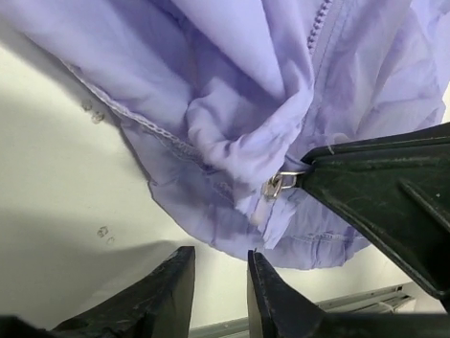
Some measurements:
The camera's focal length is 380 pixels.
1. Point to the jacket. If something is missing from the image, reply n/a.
243,69
